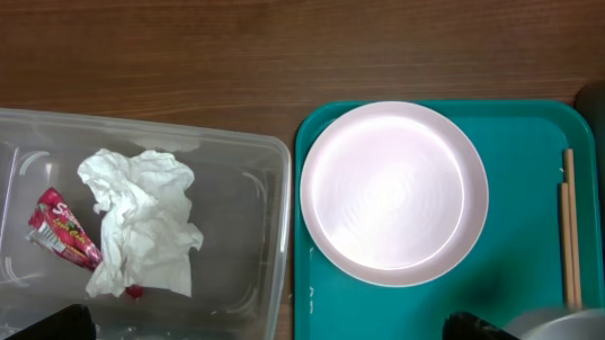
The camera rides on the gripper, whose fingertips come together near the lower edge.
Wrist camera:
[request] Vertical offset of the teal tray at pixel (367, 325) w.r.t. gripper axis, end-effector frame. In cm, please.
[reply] Estimate: 21.2 centimeters down.
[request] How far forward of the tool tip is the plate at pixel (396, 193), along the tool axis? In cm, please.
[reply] 27.6 centimeters in the pointing direction.
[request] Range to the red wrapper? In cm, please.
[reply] Estimated at 35.2 centimeters.
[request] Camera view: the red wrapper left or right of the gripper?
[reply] Left.
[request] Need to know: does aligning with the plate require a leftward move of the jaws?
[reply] no
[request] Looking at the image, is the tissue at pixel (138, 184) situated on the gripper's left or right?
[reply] Pretty sure it's left.
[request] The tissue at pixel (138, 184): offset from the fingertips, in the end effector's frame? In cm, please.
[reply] Move the gripper 12.6 centimeters left, 7.1 centimeters down and 24.7 centimeters forward.
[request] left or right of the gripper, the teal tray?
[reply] That's right.
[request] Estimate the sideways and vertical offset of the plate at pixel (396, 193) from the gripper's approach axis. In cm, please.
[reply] The sideways and vertical offset from the gripper's axis to the plate at pixel (396, 193) is 13.2 centimeters right and 9.4 centimeters down.
